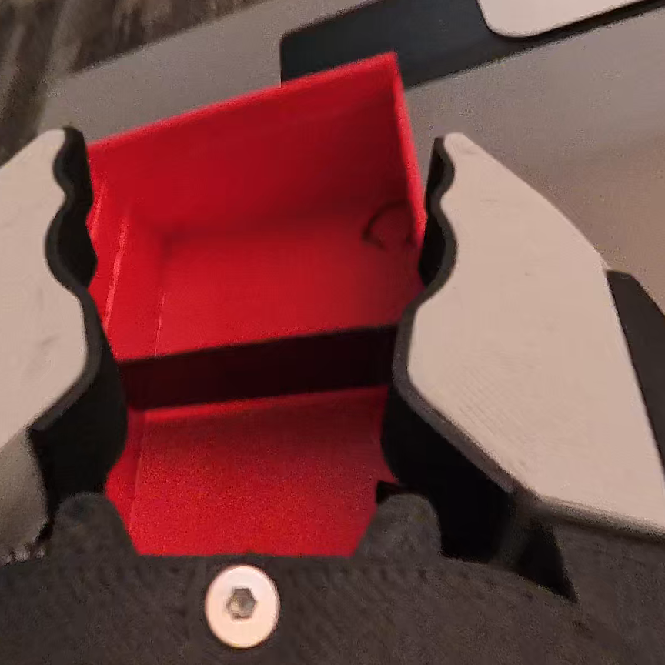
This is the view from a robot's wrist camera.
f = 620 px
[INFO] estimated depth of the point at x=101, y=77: 578mm
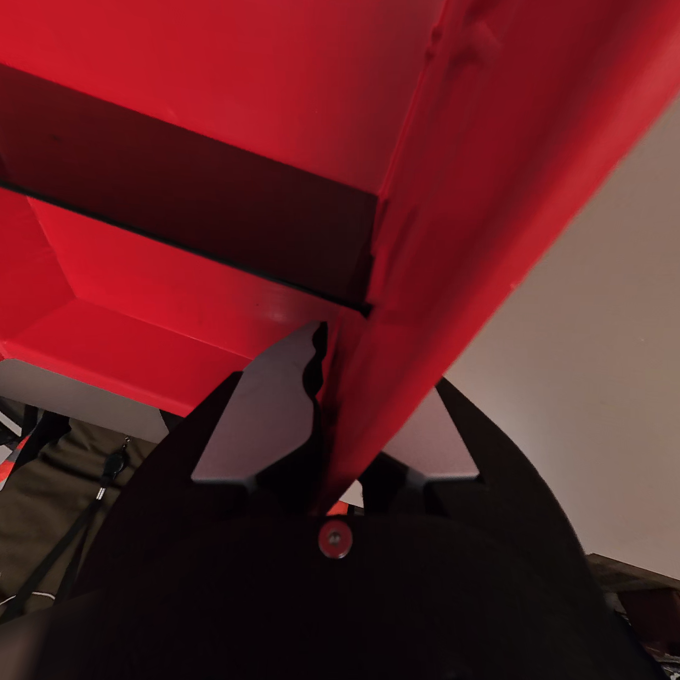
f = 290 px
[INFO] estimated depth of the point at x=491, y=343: 155mm
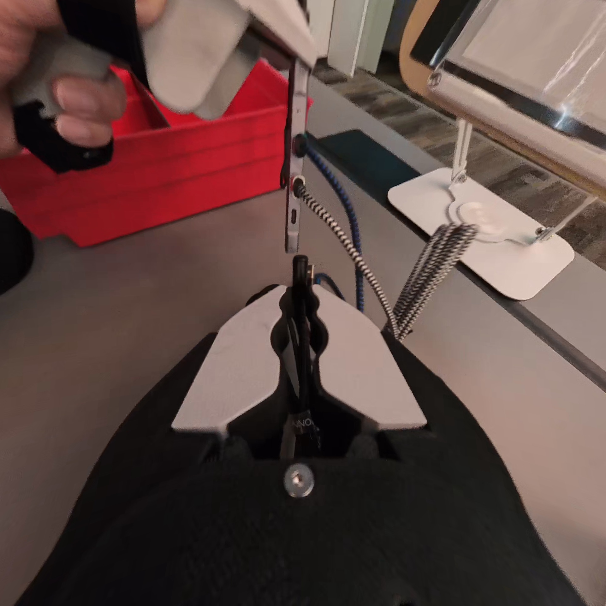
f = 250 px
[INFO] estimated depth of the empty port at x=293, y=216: 153mm
